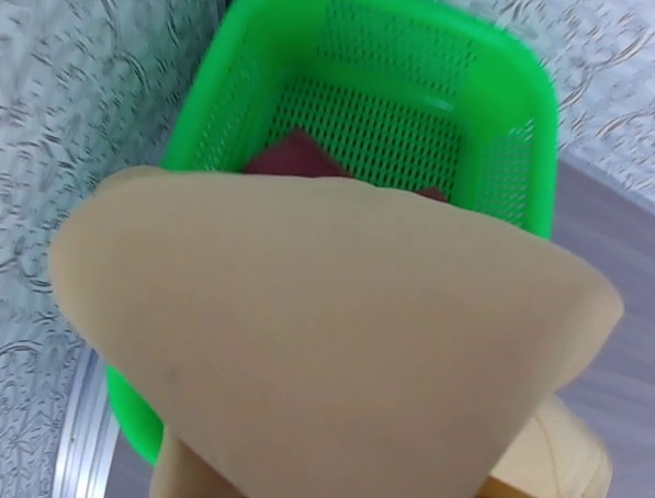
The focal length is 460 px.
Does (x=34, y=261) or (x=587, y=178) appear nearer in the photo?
(x=34, y=261)

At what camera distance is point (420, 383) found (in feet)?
0.205

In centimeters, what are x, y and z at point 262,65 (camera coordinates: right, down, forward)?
(-5.7, -15.3, 36.3)

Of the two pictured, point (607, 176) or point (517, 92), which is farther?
point (607, 176)

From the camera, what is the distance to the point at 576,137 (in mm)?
402

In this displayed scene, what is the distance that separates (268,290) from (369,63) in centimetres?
35.8

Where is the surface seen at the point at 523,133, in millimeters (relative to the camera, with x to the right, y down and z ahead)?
(155, -93, 335)

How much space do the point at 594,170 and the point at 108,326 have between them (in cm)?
49.1

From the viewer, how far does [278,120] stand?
39.6cm

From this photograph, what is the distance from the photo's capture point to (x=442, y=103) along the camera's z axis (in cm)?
40.5

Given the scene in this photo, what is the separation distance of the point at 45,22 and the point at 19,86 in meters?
0.036

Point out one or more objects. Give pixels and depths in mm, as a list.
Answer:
- green basket [447, 23]: 320 mm
- tan cloth [339, 365]: 64 mm

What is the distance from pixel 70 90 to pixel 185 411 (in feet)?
0.836

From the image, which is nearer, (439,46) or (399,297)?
(399,297)

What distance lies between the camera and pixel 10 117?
0.191 metres

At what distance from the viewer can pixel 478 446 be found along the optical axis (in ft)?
0.189

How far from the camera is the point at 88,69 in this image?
245 mm

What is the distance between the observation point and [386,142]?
1.327 ft
